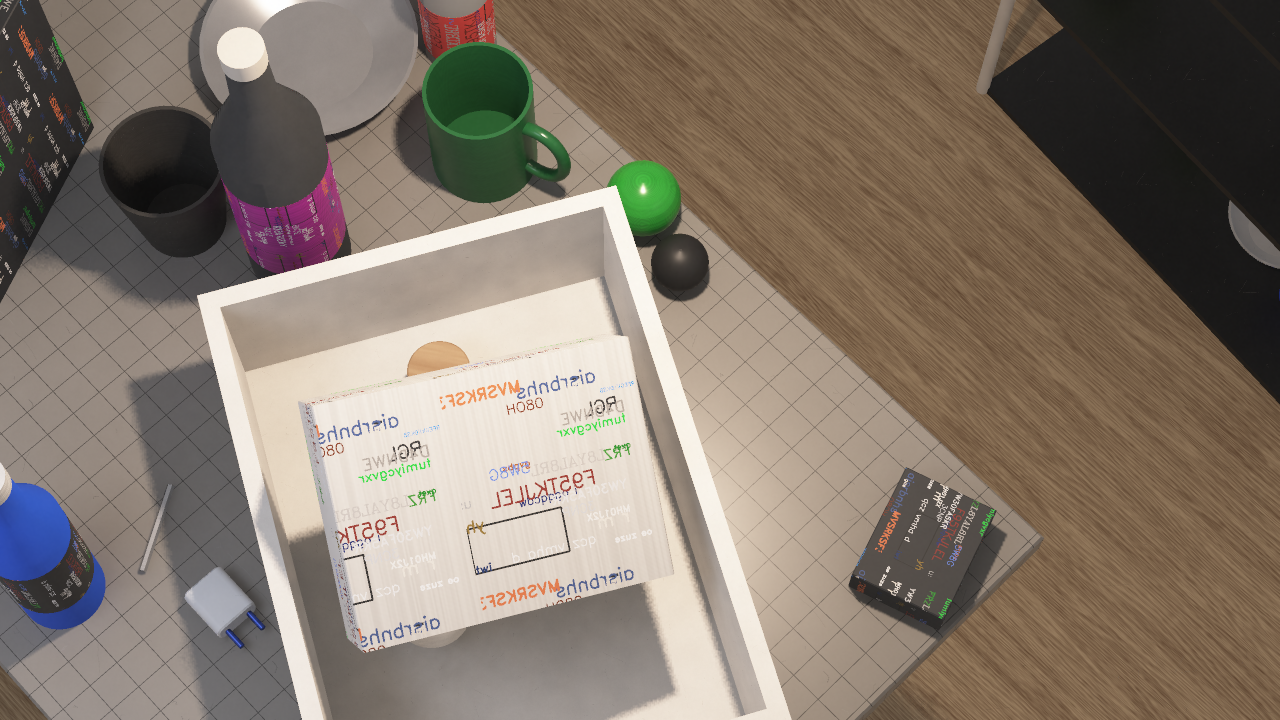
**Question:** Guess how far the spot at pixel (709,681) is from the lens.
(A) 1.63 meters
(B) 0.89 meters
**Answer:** A

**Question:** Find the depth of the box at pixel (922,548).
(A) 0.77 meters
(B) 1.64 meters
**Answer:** B

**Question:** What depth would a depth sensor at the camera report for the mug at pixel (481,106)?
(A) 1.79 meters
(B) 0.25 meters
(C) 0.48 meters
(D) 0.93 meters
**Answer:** A

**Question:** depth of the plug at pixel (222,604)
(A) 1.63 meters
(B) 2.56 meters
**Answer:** A

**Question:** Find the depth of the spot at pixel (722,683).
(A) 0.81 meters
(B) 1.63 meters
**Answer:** B

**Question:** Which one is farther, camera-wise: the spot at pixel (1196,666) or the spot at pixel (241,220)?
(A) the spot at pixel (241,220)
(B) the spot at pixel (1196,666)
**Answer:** B

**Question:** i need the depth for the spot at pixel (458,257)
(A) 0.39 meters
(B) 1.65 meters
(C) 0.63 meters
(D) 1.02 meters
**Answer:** B

